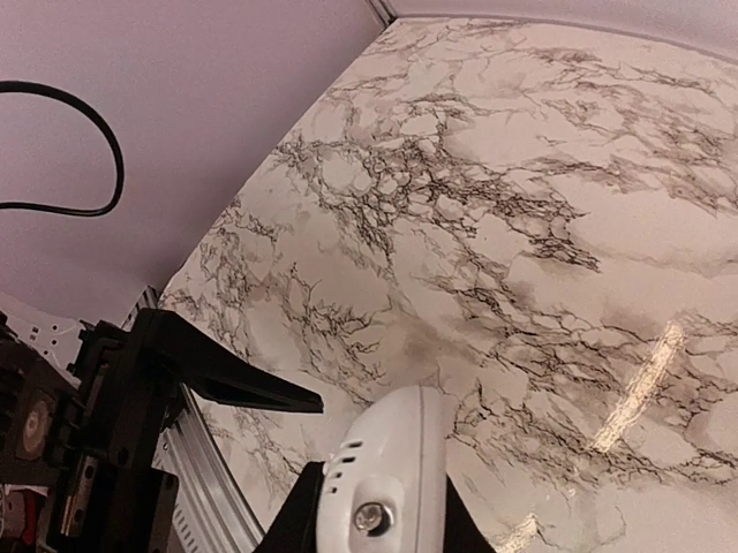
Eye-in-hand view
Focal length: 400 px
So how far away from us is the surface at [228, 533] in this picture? 35.0 centimeters
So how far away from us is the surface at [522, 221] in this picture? 34.0 centimeters
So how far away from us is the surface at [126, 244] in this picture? 62.8 centimeters
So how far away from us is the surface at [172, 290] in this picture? 63.2 centimeters
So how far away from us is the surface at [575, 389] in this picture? 25.4 centimeters
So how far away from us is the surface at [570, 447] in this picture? 23.7 centimeters
